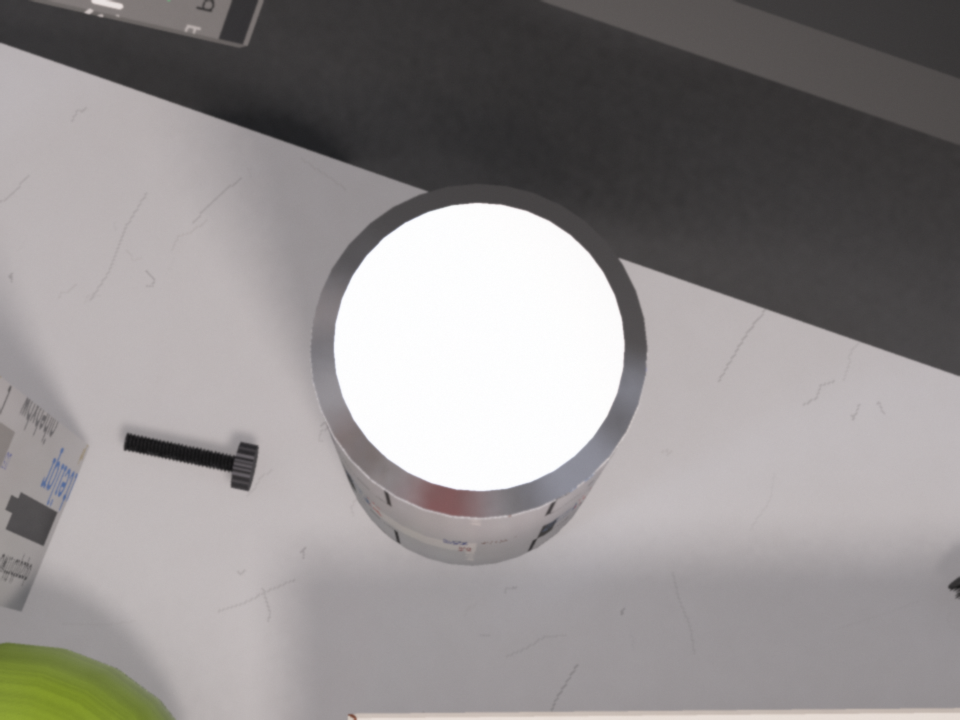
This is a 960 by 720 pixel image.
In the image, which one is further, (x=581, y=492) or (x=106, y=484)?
(x=106, y=484)

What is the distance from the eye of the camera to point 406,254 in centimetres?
41.6

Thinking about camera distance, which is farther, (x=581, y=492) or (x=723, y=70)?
(x=581, y=492)

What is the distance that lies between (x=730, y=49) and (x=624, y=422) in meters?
0.065

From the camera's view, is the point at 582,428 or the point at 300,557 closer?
the point at 582,428

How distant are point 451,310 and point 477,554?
0.099m

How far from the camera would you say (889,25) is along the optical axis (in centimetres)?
55.7

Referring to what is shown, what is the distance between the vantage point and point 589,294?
1.365 ft

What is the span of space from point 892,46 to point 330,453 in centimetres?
14.5

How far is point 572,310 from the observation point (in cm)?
41.6

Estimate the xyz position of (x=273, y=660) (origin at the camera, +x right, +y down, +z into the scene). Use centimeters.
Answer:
(-4.2, 6.1, 54.1)

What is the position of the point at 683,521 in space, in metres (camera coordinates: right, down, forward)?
(0.042, 0.033, 0.546)

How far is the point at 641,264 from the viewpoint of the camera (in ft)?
1.808

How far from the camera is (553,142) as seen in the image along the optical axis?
18.52 inches

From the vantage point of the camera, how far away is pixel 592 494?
1.792 ft

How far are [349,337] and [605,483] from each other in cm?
14.3

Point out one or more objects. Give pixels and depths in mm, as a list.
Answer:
- can (477,369): 414 mm

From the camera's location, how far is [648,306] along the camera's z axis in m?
0.552
